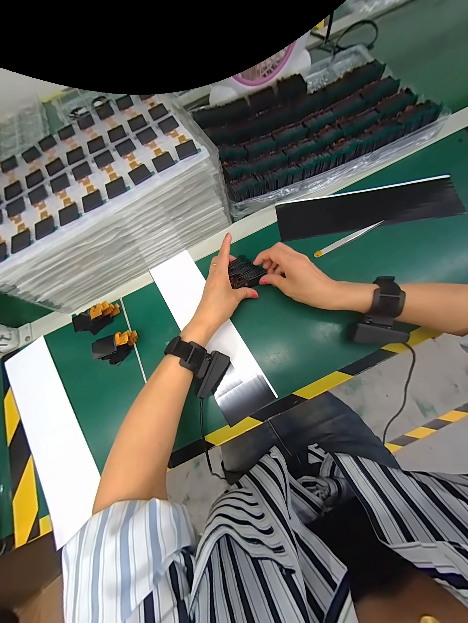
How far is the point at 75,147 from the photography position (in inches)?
13.36

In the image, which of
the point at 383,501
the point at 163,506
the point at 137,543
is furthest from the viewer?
the point at 383,501

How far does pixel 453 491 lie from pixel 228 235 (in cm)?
38.4

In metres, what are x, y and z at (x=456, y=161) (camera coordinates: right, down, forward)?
(0.449, -0.304, 0.409)

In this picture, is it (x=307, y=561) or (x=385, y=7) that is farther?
(x=385, y=7)

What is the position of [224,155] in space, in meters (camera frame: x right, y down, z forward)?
(-0.020, -0.322, 0.418)

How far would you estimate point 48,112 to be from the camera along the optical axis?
594 millimetres

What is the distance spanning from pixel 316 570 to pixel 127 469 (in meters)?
0.194

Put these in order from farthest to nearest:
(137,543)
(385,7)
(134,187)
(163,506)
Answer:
1. (385,7)
2. (134,187)
3. (163,506)
4. (137,543)

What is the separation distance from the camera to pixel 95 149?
33.1cm

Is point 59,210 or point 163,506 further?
point 59,210

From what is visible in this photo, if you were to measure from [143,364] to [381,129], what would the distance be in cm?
61.4

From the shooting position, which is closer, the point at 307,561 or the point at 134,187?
the point at 307,561

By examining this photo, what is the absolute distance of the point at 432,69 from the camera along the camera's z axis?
73.3cm

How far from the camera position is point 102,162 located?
31.2cm

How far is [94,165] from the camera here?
12.36 inches

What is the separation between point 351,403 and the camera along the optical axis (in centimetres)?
92.5

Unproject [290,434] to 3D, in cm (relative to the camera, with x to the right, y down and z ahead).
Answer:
(12.0, 26.3, 43.1)

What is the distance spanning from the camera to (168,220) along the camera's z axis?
1.101ft

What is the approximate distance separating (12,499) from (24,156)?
560 mm

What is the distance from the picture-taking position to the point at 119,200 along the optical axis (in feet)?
0.940

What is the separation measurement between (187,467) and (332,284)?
1077mm

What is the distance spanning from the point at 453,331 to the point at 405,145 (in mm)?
380
